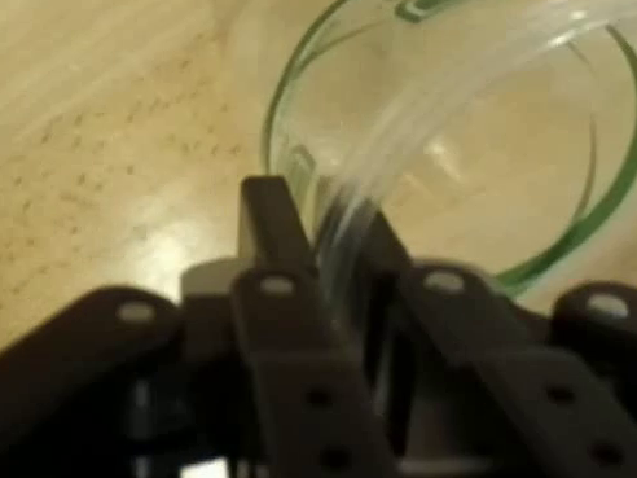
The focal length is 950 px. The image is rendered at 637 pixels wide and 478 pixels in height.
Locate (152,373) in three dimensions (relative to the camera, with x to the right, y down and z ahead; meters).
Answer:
(-0.020, 0.016, 0.115)

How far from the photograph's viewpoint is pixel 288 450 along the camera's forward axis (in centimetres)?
9.0

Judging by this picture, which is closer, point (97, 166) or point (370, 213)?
point (370, 213)

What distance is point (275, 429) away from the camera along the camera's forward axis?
0.092 metres

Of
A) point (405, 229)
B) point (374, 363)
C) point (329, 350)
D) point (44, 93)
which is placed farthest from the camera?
point (405, 229)

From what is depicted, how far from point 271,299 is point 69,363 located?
1.16 inches

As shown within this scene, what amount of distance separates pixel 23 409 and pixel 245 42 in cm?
15.2

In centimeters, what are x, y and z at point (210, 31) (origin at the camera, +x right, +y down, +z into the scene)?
(-2.6, -5.1, 23.0)

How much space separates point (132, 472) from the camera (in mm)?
121

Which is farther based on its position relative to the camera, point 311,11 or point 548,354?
point 311,11

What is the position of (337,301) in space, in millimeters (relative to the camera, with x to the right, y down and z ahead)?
(3, 10, 160)

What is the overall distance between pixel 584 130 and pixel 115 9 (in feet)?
0.419

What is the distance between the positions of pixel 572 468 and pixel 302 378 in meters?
0.027

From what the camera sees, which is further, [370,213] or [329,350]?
[370,213]

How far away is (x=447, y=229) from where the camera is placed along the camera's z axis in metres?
0.272

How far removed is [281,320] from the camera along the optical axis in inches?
4.69

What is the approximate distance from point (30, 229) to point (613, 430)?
0.181 metres

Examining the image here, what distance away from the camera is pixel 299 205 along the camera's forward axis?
174 mm

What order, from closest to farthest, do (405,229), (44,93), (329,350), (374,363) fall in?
(329,350) < (374,363) < (44,93) < (405,229)

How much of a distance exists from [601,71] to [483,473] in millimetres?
175

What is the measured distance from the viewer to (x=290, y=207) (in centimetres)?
15.7

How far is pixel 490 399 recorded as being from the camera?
4.03 inches

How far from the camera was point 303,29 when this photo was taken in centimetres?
23.5
